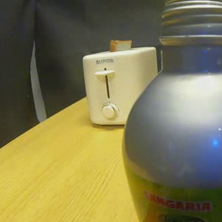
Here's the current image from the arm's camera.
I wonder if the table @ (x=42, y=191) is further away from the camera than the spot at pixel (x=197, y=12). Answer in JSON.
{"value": true}
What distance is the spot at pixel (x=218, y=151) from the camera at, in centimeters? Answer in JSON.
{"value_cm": 6.4}
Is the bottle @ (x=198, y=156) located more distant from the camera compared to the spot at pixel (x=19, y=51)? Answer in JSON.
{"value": false}
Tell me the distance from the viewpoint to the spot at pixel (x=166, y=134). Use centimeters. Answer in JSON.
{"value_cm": 7.2}
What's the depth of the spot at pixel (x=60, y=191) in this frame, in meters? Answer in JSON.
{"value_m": 0.276}
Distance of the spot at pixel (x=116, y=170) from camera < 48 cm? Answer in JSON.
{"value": true}
